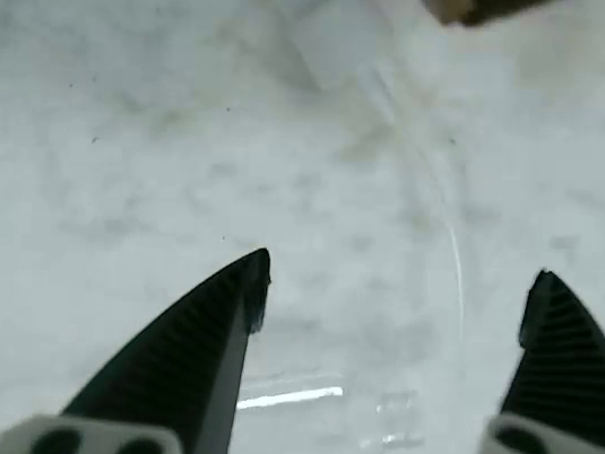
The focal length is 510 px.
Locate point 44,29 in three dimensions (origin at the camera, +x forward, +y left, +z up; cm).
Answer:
(15.0, 7.5, 5.8)

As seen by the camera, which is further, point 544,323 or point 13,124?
point 13,124

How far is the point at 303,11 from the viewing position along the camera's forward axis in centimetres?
14.3

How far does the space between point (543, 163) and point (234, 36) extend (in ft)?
0.332

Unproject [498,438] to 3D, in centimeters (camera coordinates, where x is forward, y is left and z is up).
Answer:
(7.6, -2.9, -3.1)

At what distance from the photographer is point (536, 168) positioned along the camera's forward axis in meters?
0.158

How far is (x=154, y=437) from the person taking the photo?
76 mm

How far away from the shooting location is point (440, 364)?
19.4 cm

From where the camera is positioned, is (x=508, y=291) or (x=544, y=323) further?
(x=508, y=291)

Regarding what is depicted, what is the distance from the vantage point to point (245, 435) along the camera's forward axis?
22.0 centimetres

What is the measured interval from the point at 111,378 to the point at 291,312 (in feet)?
0.336

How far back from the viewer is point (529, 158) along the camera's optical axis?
157 millimetres

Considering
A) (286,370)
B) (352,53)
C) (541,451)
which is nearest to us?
(541,451)

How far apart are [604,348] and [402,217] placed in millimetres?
79

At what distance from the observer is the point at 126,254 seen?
183 millimetres

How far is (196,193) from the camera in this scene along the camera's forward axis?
170 millimetres

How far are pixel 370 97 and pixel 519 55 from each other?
0.143 feet
